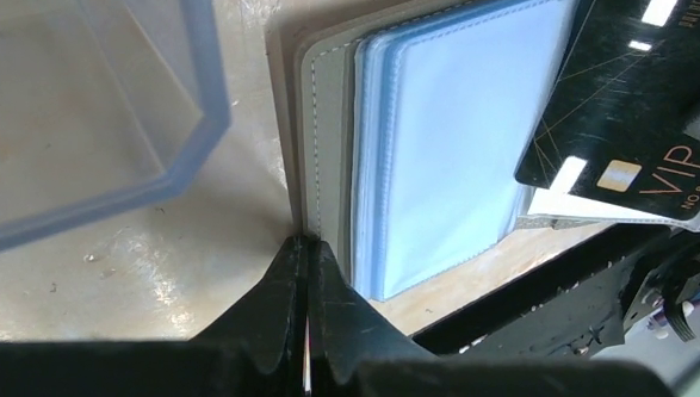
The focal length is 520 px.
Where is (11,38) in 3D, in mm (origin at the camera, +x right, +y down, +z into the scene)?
(-57, -27, 80)

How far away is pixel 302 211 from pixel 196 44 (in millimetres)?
58

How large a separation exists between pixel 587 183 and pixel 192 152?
12.0 cm

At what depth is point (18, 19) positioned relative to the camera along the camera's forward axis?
3.11 inches

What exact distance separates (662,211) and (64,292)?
0.171 metres

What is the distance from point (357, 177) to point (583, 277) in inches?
8.05

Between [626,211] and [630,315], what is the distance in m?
0.203

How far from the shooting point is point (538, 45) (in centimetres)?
13.6

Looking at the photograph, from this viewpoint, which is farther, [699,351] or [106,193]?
[699,351]

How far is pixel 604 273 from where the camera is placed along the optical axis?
30.0cm

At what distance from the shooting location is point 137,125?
102 millimetres

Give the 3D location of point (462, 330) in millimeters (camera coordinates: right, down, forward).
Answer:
(54, 65, 259)

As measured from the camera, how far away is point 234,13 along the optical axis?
9.9 centimetres

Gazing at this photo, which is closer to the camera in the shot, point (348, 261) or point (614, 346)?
point (348, 261)

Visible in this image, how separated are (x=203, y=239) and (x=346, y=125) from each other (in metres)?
0.046

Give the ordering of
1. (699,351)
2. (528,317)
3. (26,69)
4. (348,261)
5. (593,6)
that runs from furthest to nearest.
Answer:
(699,351) > (528,317) > (348,261) > (593,6) > (26,69)

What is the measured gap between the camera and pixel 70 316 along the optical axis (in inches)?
4.82

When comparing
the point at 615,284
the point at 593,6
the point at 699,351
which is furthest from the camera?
the point at 699,351

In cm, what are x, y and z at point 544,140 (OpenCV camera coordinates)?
(5.7, -1.8, 15.8)

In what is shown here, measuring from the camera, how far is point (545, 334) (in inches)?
12.15

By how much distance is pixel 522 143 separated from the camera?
0.159 m

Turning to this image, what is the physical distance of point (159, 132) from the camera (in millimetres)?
105

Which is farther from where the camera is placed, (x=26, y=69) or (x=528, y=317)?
(x=528, y=317)
